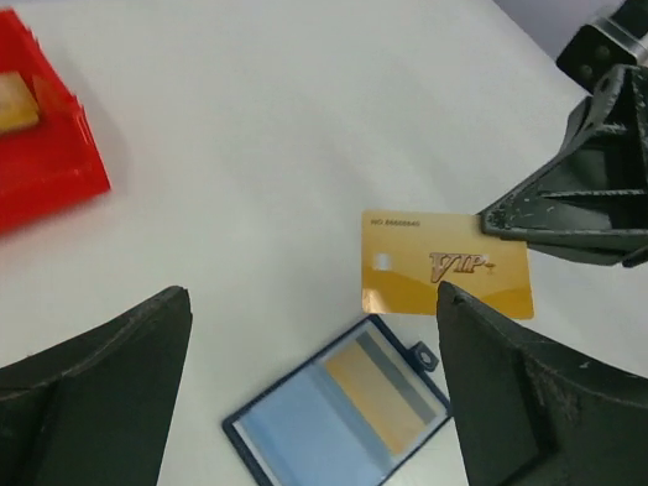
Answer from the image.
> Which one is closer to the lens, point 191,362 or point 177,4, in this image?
Going with point 191,362.
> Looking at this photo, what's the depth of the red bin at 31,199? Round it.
Its depth is about 0.36 m.
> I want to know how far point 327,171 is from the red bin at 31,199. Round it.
Approximately 0.27 m.
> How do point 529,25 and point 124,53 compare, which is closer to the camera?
I'd say point 124,53.
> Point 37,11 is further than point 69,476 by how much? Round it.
About 0.45 m.
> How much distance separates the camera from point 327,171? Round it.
Approximately 0.50 m.
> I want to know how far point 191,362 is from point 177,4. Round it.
They're about 0.46 m apart.
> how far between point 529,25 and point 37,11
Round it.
Estimated: 0.72 m.
